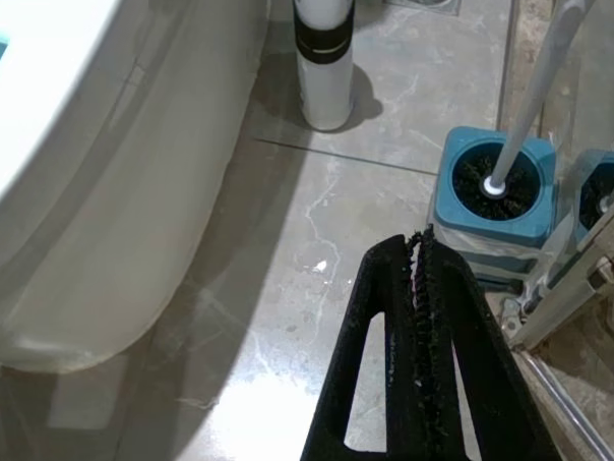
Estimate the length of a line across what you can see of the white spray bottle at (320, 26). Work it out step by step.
True size ≈ 5.7 cm
Edges: (294, 25), (352, 28)
Size in pixels = √((352 − 294)² + (28 − 25)²) = 58 px
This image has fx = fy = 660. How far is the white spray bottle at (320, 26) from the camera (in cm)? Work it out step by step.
Depth = focal length × true size ÷ size in pixels = 660 × 5.7 ÷ 58 = 64.9 cm
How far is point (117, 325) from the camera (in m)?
0.663
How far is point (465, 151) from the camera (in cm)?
58.5
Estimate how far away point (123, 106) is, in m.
0.417
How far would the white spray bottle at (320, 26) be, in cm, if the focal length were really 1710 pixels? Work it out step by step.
Depth = focal length × true size ÷ size in pixels = 1710 × 5.7 ÷ 58 = 168.1 cm
